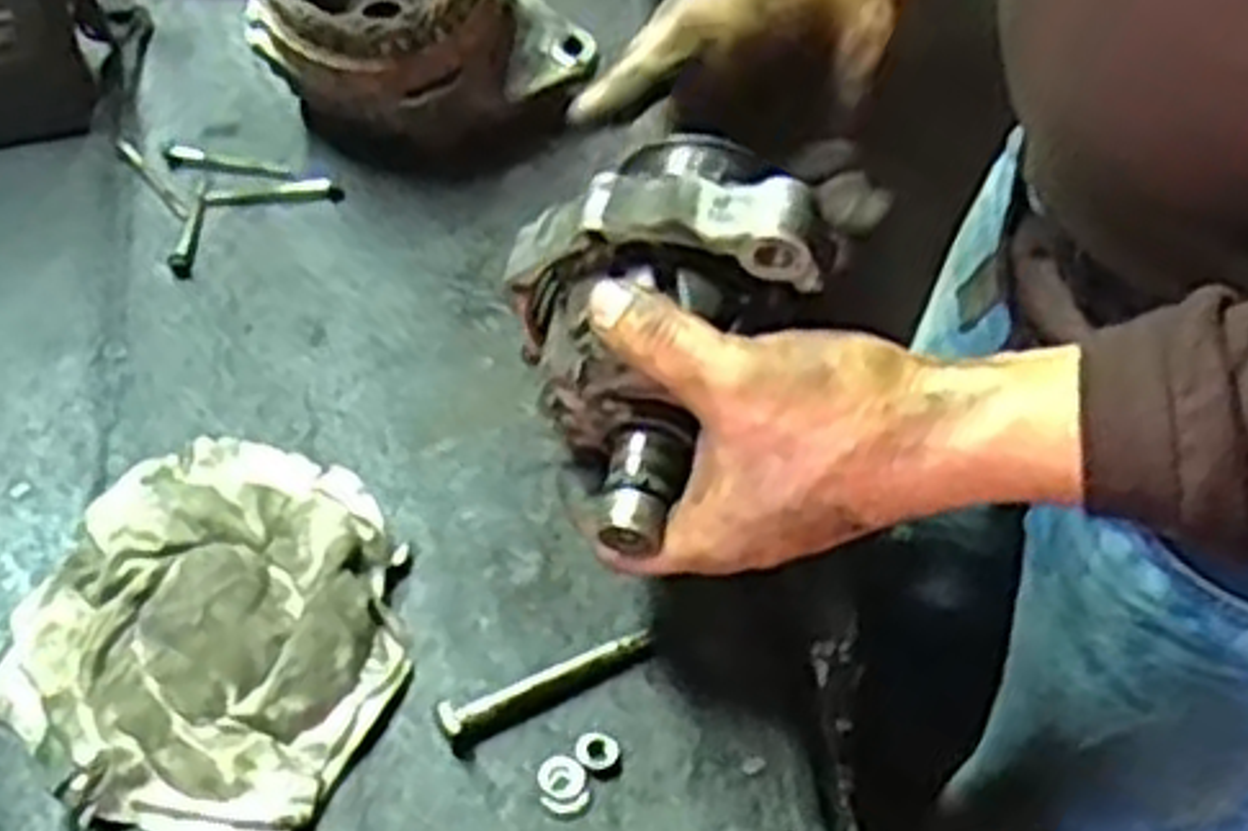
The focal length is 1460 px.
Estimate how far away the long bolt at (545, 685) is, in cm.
58.0
